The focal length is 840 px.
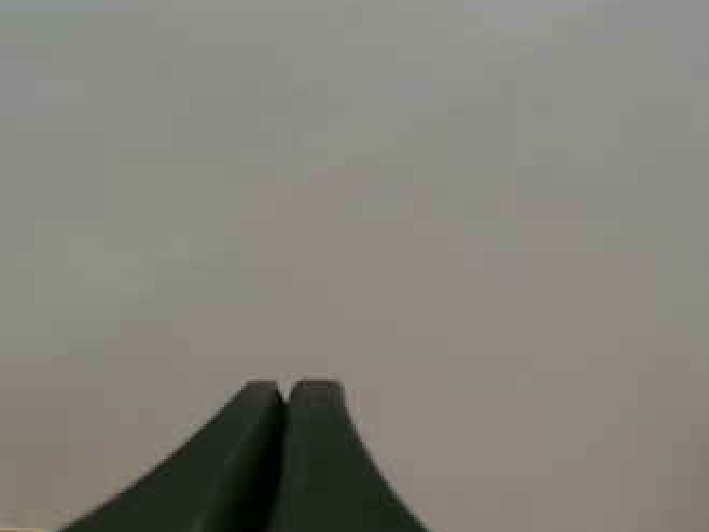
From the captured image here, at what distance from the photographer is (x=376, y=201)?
447mm

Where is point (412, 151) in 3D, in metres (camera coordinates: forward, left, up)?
(0.430, -0.030, 0.060)

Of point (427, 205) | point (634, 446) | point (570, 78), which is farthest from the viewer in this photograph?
point (634, 446)

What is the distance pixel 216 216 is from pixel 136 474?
21.4cm

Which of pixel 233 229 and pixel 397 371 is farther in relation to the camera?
pixel 397 371

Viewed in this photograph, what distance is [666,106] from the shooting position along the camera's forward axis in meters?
0.41

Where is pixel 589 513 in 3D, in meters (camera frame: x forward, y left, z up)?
(0.568, -0.157, -0.165)

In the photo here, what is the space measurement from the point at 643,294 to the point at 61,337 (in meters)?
0.34

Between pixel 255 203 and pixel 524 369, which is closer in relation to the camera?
pixel 255 203

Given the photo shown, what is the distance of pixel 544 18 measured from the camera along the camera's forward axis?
38.6 centimetres

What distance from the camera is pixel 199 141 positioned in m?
0.43

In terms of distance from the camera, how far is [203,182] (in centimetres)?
44.8

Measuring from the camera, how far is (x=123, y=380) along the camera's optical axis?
1.736 ft

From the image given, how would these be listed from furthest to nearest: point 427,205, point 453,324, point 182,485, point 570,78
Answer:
point 453,324 > point 427,205 > point 570,78 > point 182,485

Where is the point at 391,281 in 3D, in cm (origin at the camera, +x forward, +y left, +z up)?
(47.4, -2.1, -0.8)

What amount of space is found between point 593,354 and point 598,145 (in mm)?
136

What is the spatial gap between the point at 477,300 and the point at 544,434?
11.2cm

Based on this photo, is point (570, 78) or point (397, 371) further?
point (397, 371)

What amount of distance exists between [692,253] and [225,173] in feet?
0.84

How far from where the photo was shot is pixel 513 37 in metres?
0.39

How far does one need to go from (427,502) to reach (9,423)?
278 millimetres

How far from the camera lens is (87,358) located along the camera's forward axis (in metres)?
0.52

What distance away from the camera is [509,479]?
55.5cm
